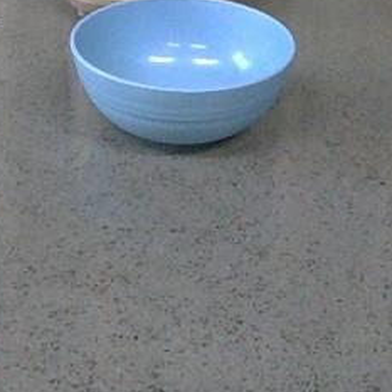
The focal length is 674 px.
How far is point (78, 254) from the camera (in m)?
0.321
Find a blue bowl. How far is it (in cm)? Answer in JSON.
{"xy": [184, 67], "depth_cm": 46.1}
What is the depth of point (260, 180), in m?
0.378
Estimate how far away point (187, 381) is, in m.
0.262
